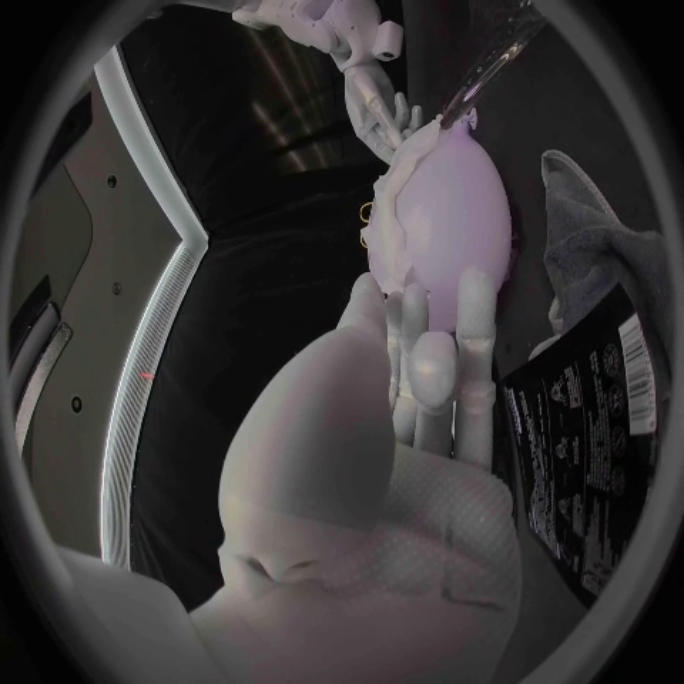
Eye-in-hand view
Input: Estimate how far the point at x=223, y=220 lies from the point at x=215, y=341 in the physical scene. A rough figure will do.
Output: 31 in
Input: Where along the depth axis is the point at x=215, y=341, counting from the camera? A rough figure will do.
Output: 32 in
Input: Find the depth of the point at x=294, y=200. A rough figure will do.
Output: 42 in
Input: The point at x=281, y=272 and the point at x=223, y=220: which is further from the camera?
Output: the point at x=223, y=220
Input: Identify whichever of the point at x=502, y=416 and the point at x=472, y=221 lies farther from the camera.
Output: the point at x=502, y=416
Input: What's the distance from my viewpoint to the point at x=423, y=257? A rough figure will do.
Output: 6 in
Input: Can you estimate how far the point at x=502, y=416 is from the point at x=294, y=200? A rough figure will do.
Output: 51 in
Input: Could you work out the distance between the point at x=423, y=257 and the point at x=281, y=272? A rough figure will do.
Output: 35 in
